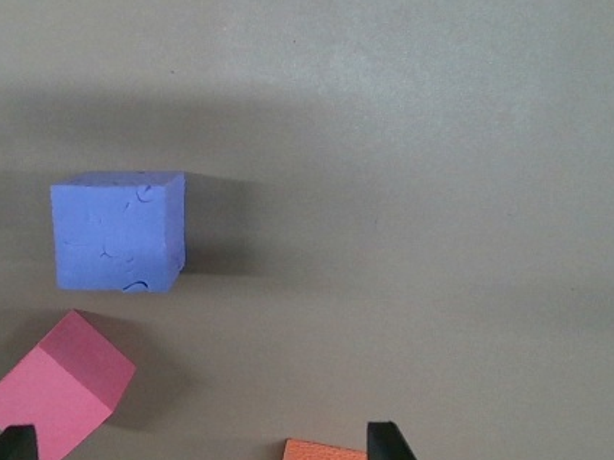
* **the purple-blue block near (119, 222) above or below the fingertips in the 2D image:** above
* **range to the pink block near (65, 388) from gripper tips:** 18.6 centimetres
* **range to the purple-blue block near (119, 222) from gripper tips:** 15.9 centimetres
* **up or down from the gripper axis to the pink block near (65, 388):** down
